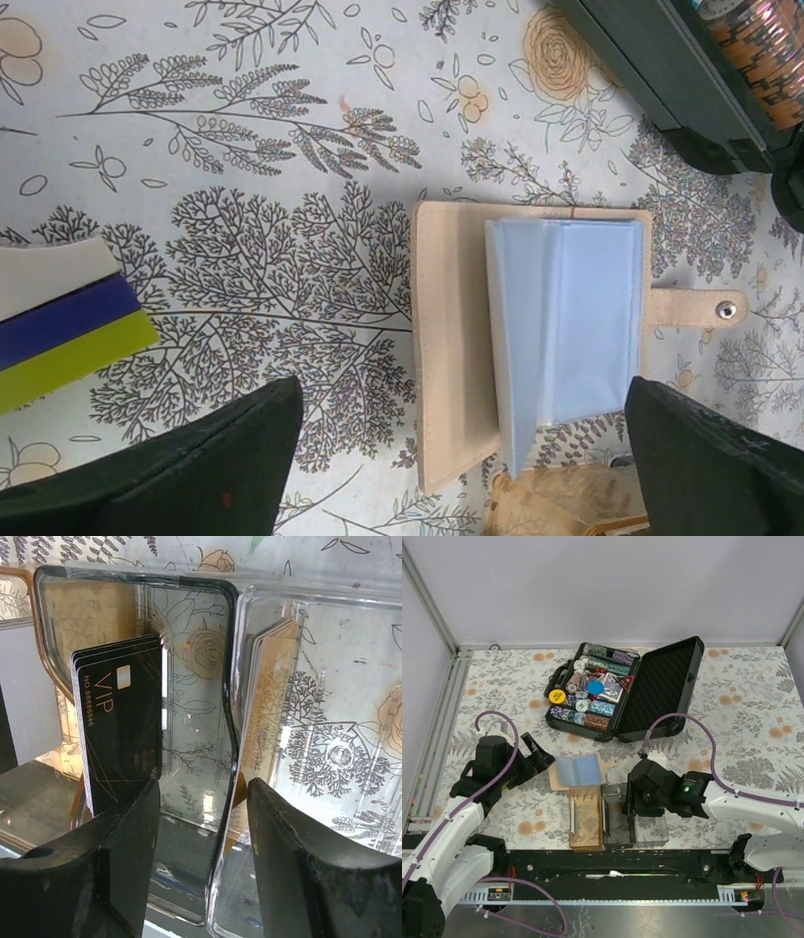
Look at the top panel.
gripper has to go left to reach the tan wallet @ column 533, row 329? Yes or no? No.
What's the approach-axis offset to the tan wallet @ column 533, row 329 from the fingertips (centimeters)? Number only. 7.0
